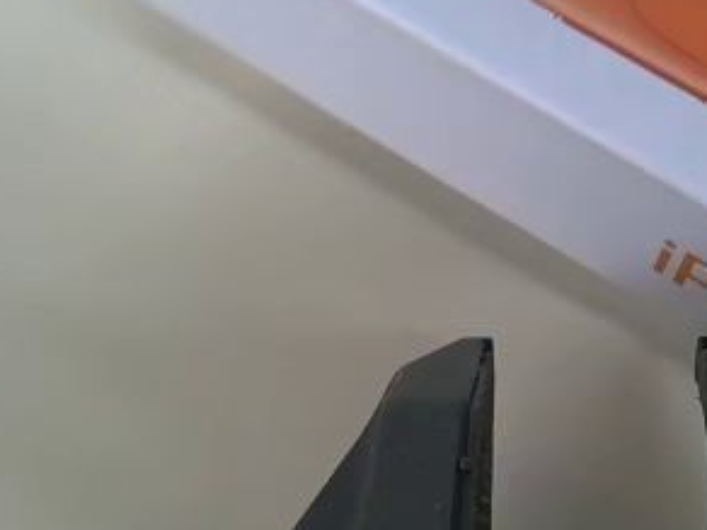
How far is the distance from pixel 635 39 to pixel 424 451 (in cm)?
4.8

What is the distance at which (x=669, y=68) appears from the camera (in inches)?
3.61

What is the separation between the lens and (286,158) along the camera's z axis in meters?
0.131

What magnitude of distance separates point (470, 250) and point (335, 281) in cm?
1.8

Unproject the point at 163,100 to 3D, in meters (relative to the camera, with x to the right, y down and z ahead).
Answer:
(-0.025, -0.022, 0.137)

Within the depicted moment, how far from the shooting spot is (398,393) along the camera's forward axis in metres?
0.081

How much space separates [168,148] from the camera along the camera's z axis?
5.21 inches

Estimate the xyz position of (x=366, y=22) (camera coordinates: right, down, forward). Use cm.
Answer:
(0.2, -2.6, 10.4)

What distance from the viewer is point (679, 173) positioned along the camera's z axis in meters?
0.086

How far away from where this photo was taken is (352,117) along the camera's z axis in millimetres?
124

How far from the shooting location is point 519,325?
0.115 m

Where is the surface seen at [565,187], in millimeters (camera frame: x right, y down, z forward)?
(22, -8, 98)

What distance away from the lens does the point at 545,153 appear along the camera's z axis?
9.6 centimetres

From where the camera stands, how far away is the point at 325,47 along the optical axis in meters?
0.114

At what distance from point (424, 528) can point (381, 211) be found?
2.59 inches

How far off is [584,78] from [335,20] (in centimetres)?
3.1

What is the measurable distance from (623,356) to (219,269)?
0.050 meters
